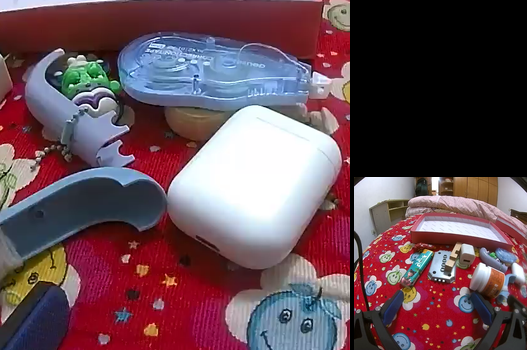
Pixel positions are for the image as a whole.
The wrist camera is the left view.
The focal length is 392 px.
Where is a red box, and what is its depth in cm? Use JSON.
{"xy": [103, 18], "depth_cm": 16.7}
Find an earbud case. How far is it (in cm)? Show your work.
Pixel: (255, 179)
Endpoints: (201, 148), (311, 219)
Size in pixels = √((311 − 201)² + (219 − 148)²) = 131 px
Real size ≈ 4.1 cm
Depth = focal length × real size ÷ size in pixels = 392 × 4.1 ÷ 131 = 12.3 cm
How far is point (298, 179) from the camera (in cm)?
11.6
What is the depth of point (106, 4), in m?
0.160
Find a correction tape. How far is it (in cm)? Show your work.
Pixel: (214, 72)
Endpoints: (117, 64), (310, 82)
Size in pixels = √((310 − 117)² + (82 − 64)²) = 194 px
Real size ≈ 7.7 cm
Depth = focal length × real size ÷ size in pixels = 392 × 7.7 ÷ 194 = 15.6 cm
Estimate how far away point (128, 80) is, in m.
0.147
